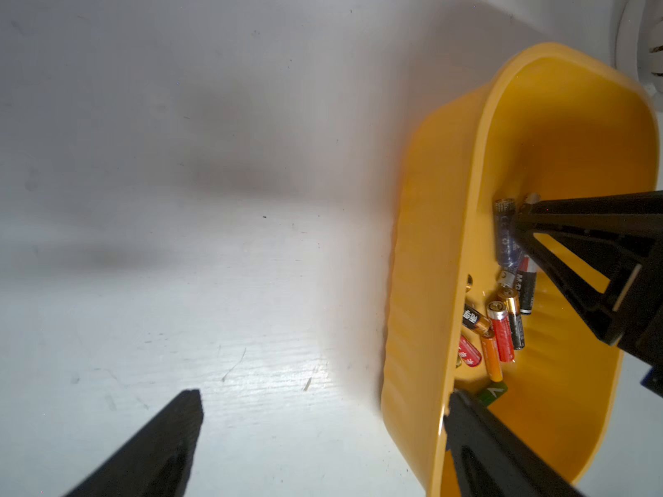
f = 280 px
As the crow flies, the surface at (334, 422) to the surface at (114, 72) is 8 inches.
Looking through the camera, the surface at (114, 72) is about 4 inches away.
The picture puts the surface at (444, 218) at a depth of 5 inches.
The surface at (262, 170) is at a depth of 6 inches.
The surface at (146, 250) appears at a camera distance of 5 inches.
The distance from the camera to the surface at (201, 85) is 5 inches.
